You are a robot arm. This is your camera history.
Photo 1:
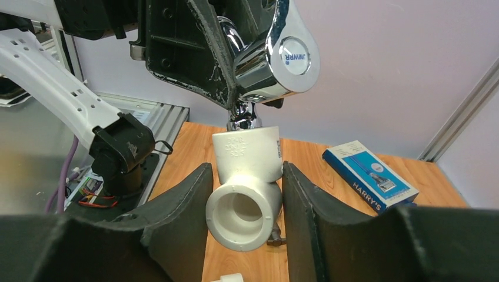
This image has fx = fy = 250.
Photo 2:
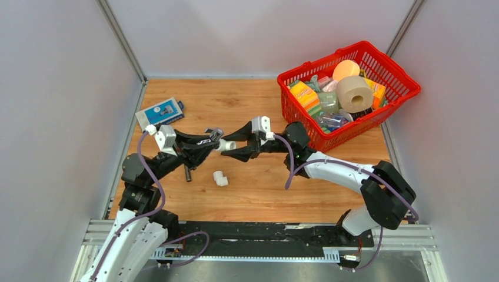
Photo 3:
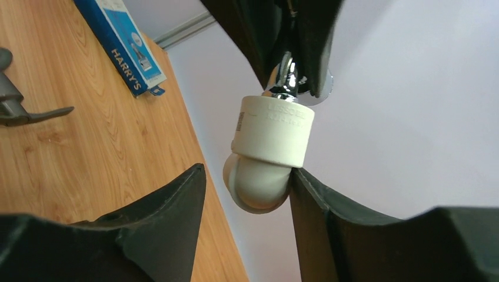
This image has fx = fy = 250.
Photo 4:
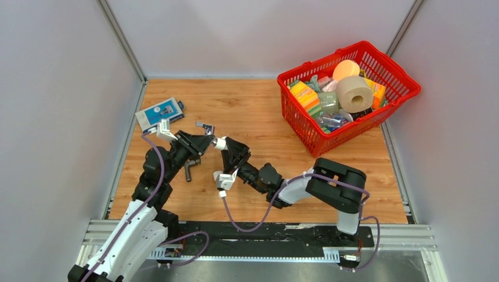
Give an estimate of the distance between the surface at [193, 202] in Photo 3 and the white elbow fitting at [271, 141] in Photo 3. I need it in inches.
1.8in.
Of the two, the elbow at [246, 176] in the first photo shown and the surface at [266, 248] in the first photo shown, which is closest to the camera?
The elbow at [246, 176] in the first photo shown.
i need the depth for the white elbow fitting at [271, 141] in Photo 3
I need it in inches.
4.6in.
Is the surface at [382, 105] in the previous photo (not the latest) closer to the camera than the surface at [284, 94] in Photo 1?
No.
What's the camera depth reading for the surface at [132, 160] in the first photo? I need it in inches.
14.8in.
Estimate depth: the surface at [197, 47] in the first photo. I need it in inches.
5.4in.
